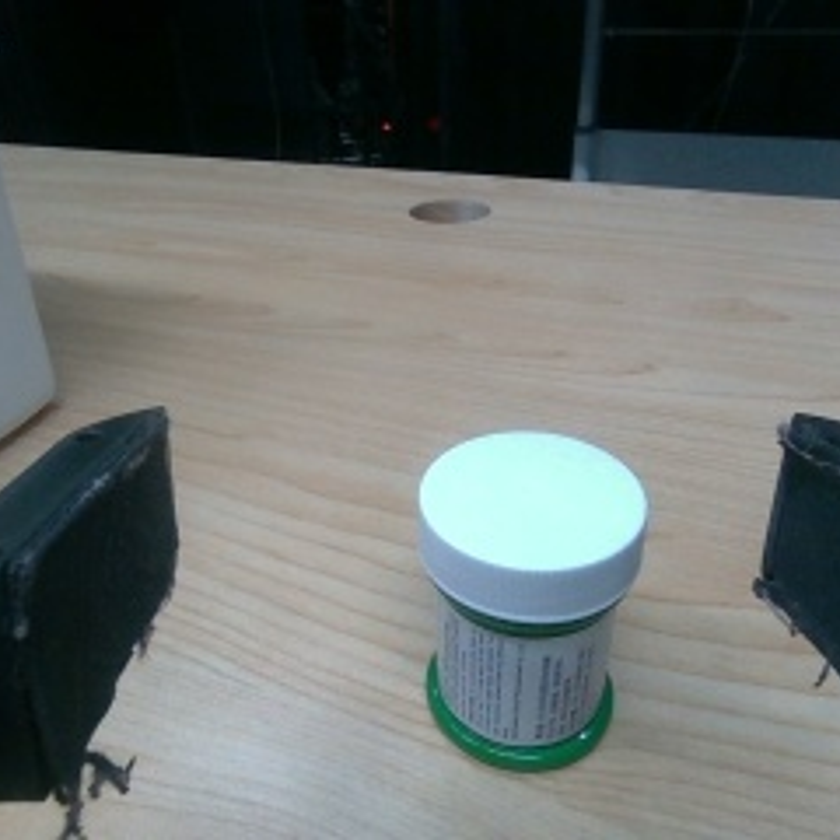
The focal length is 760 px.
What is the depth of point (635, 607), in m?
0.18
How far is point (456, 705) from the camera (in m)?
0.15
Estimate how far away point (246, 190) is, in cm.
51.8
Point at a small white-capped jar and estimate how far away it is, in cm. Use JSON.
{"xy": [530, 593], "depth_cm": 12.3}
